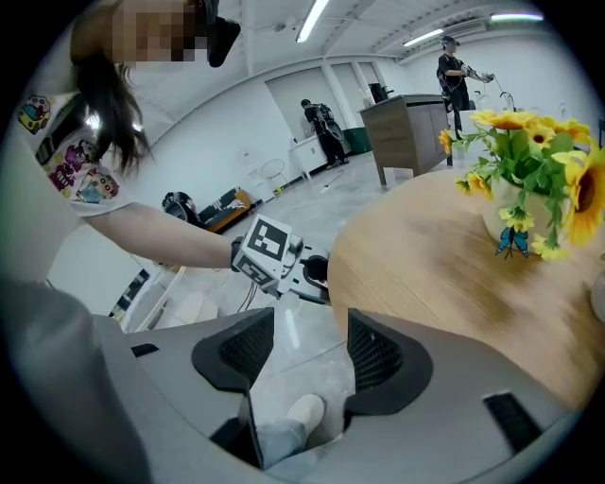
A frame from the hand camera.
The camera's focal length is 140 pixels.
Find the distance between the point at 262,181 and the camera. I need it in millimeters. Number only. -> 2919
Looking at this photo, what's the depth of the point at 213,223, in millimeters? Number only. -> 2599
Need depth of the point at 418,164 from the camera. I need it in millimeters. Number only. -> 858
